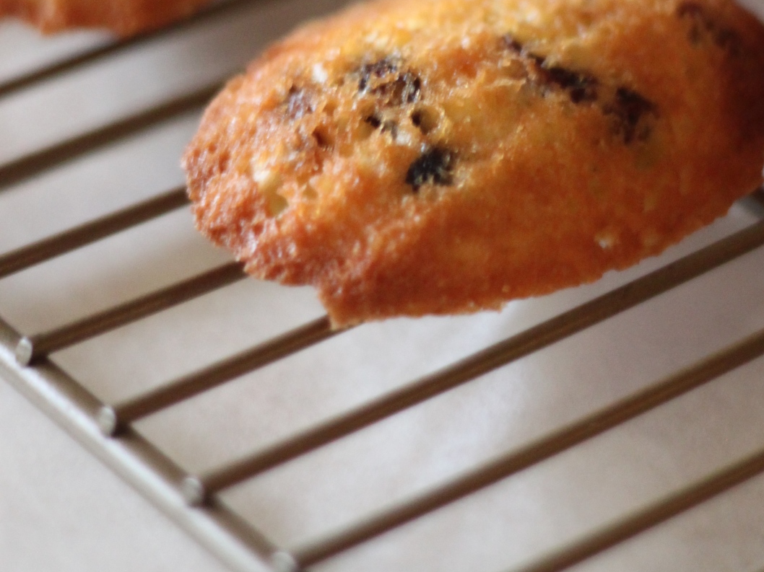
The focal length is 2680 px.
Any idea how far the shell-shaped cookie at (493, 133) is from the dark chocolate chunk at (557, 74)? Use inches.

About 0.5 inches.

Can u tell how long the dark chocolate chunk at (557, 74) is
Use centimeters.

About 1.3 centimeters.

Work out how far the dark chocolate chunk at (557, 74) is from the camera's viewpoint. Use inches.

About 12.1 inches.

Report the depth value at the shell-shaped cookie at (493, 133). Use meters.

About 0.302 meters.

